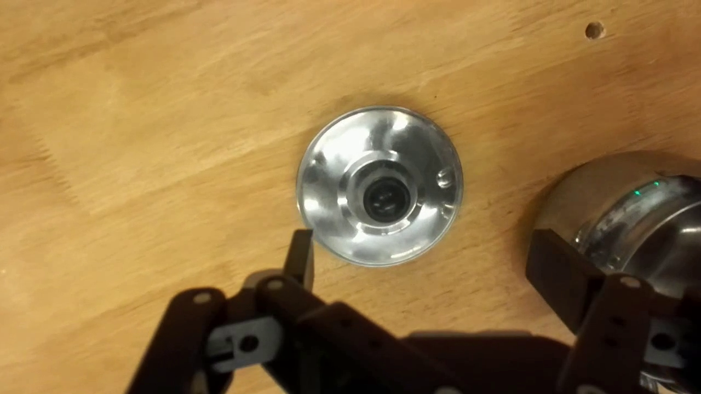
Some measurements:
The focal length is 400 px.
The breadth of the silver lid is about 94 mm.
